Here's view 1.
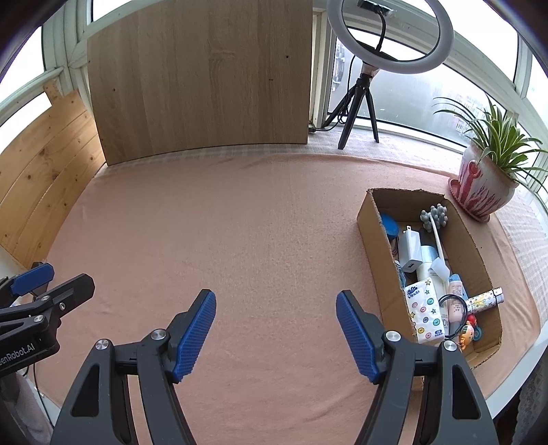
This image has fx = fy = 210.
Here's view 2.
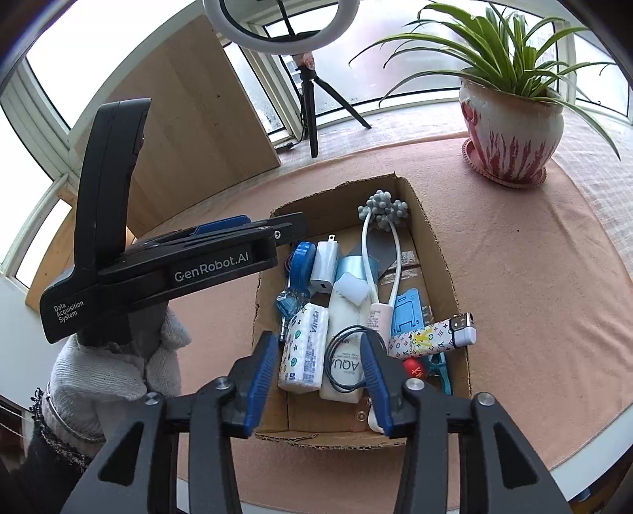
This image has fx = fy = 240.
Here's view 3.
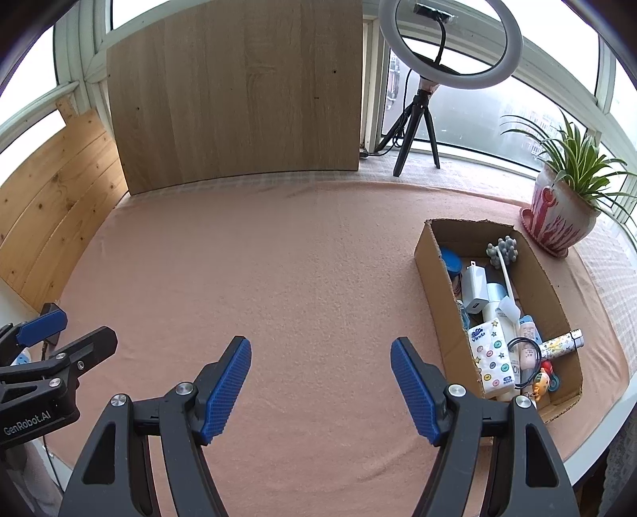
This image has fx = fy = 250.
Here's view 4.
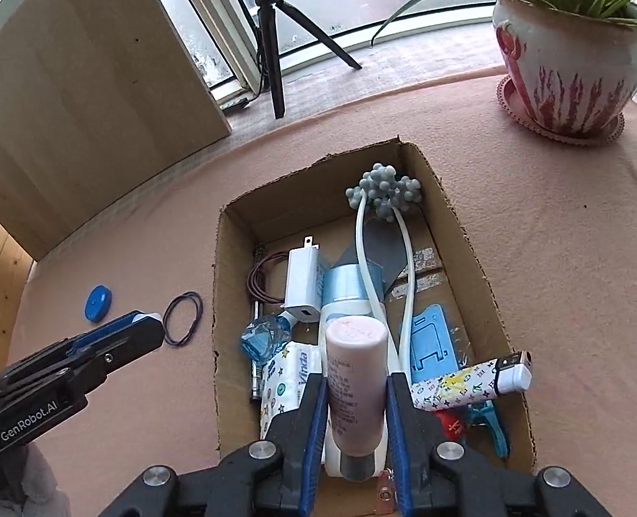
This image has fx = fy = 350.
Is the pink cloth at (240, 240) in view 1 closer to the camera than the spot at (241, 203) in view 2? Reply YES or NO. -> YES
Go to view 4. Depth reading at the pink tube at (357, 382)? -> ~104 mm
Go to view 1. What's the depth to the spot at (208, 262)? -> ~267 mm
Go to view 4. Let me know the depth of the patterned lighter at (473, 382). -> ~152 mm
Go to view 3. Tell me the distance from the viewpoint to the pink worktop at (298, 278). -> ~297 mm
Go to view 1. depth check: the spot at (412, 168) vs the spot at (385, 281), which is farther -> the spot at (412, 168)
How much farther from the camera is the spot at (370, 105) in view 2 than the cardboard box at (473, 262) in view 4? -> 297 mm
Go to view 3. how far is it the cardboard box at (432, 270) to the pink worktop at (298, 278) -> ~157 mm
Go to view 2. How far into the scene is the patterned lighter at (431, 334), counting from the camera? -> ~160 mm
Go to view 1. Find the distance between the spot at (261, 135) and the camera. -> ~432 mm
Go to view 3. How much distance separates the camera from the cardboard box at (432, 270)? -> ~254 mm
